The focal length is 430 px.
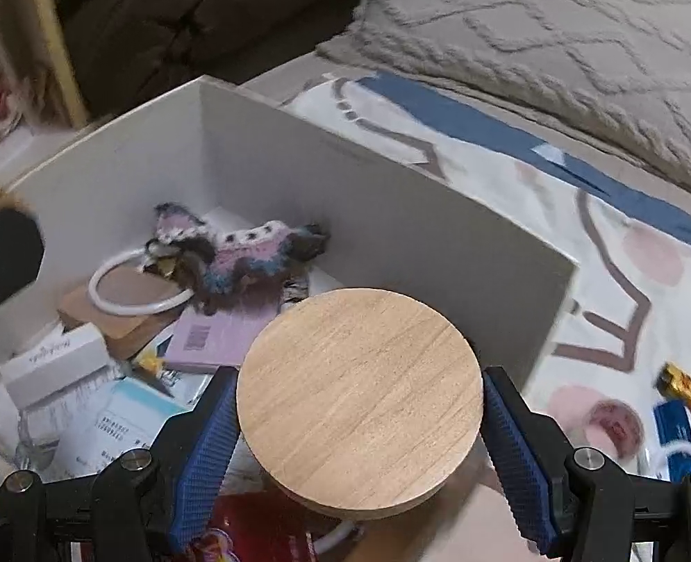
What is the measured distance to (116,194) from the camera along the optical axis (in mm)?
250

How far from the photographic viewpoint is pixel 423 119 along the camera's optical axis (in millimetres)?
402

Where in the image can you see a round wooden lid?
[359, 398]

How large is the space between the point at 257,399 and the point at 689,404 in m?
0.284

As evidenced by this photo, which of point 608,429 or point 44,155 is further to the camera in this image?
point 44,155

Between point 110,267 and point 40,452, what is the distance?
0.143 metres

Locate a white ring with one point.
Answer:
(137, 283)

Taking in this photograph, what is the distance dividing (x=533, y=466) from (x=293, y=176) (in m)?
0.219

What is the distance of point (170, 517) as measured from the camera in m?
0.064

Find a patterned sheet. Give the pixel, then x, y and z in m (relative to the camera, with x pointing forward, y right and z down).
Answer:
(637, 286), at (0.287, 0.232, 0.007)

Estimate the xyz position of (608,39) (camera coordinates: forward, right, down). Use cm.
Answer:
(38.8, 31.6, -29.0)

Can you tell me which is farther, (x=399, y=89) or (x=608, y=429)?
(x=399, y=89)

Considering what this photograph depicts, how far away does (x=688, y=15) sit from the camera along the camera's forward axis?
330 mm

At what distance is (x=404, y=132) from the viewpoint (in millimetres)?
383

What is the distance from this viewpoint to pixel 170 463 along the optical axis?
0.075 m

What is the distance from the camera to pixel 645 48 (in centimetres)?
36.9

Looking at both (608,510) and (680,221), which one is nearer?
(608,510)

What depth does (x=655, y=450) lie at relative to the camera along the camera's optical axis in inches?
8.03

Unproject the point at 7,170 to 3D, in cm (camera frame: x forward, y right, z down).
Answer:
(38.3, -40.4, -12.6)

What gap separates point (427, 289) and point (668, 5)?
1.671 ft
